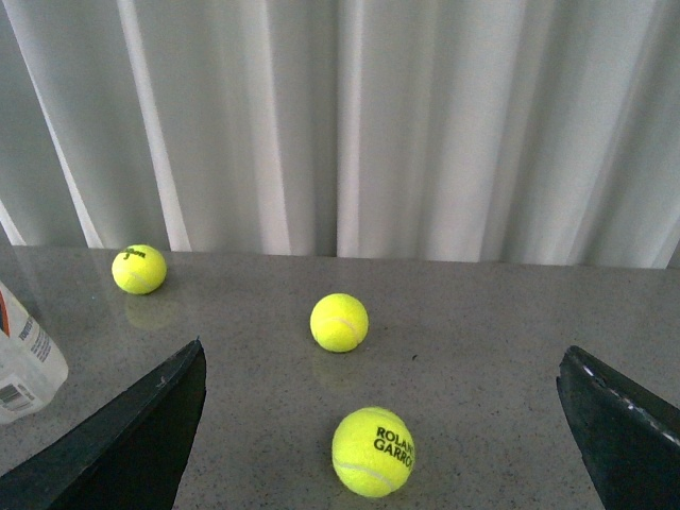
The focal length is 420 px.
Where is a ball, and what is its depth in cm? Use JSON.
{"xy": [374, 451], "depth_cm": 32.0}
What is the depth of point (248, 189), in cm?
68.3
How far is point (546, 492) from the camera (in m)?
0.356
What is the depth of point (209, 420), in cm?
41.6
